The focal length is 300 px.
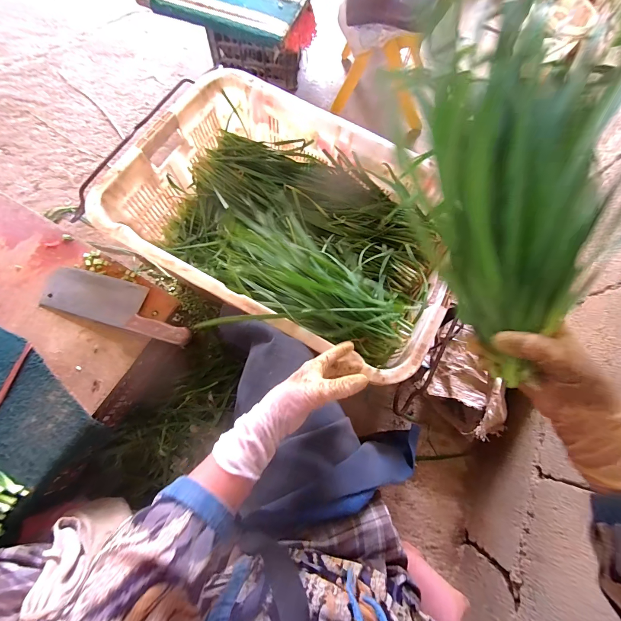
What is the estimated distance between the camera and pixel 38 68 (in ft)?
4.280

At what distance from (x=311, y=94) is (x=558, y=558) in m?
1.580

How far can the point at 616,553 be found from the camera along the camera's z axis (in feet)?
0.800

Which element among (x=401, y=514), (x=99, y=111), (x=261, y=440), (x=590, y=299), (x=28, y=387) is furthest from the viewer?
(x=99, y=111)

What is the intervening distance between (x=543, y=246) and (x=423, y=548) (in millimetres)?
836

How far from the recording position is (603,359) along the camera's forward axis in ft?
1.930

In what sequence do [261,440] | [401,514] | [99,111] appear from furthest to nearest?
[99,111] → [401,514] → [261,440]

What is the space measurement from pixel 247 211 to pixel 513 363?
618 mm

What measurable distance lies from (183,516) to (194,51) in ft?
5.920

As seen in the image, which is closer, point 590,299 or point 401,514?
point 590,299

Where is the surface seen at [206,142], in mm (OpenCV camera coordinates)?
(-272, -438, 773)

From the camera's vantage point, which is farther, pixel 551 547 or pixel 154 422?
pixel 154 422

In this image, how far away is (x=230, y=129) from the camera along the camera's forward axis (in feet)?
2.671

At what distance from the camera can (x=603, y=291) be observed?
65.9cm

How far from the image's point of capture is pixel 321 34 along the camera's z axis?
4.333ft

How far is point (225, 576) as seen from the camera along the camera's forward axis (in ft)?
1.138

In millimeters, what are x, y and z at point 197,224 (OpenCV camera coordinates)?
(-278, -212, 728)

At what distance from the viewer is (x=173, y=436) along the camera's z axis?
660mm

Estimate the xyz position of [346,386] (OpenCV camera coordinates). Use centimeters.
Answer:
(3.9, 8.2, 32.1)

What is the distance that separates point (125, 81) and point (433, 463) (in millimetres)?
1856

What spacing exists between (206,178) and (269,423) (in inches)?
25.90

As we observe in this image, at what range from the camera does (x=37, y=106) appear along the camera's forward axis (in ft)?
3.954

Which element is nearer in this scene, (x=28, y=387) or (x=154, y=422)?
(x=28, y=387)
